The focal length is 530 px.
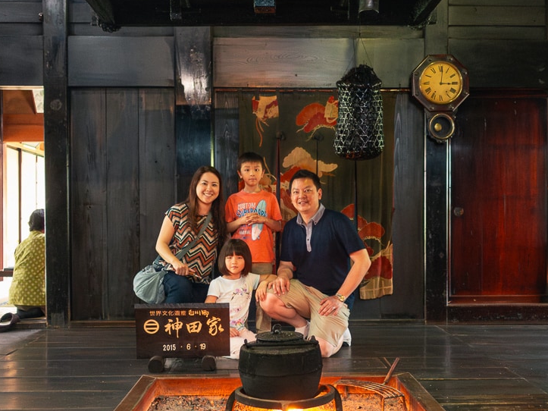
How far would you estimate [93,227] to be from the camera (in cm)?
532

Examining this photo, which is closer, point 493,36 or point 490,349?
point 490,349

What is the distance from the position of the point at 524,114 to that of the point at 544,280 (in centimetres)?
173

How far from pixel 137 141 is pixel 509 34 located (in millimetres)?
3943

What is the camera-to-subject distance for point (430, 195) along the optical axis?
209 inches

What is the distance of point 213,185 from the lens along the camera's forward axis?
4138mm

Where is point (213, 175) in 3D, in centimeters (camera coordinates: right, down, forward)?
(-48, -23, 415)

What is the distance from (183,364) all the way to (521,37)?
4601 millimetres

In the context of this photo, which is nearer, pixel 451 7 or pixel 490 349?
pixel 490 349

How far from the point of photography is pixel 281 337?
8.52 ft

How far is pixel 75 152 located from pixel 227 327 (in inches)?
113

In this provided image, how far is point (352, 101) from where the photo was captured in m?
4.53

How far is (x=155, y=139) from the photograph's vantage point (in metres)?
5.37

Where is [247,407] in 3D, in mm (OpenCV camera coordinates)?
(-142, 1084, 2765)

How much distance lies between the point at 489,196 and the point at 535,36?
1689 mm

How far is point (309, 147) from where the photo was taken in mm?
5297

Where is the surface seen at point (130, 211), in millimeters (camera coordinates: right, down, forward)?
(-1448, 71, 5330)

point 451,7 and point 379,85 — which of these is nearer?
point 379,85

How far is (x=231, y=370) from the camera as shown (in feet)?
11.6

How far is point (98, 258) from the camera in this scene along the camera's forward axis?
530 centimetres

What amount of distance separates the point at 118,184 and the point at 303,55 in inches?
89.0
